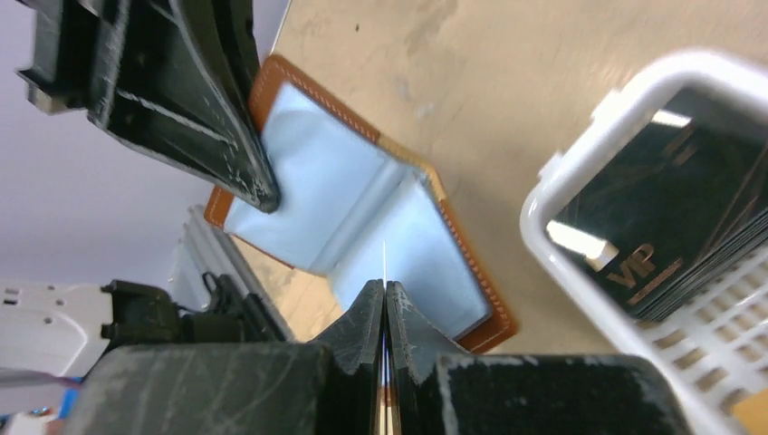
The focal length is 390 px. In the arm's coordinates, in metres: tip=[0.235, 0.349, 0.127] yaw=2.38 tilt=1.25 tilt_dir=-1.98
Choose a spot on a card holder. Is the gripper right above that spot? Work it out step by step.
Card holder: at (360, 227)
Spot straight below the gripper: (533, 309)
Gap right in the image ~ -0.030 m
Gap up in the image ~ 0.034 m
Image right, in the arm's axes = (cos(yaw), sin(yaw)) = (cos(2.38), sin(2.38)) = (-0.724, 0.690)
Image up, in the arm's axes = (-sin(yaw), cos(yaw)) = (-0.690, -0.724)
Move = gap right * image right + gap up * image up = -0.030 * (-0.724, 0.690) + 0.034 * (-0.690, -0.724) = (-0.002, -0.045) m
Goal = tip + move = (0.235, 0.349) + (-0.002, -0.045) = (0.233, 0.304) m
Length of the move = sqrt((-0.002)**2 + (-0.045)**2) = 0.045 m
Lined up (within 0.02 m)? 0.045 >= 0.02, so no
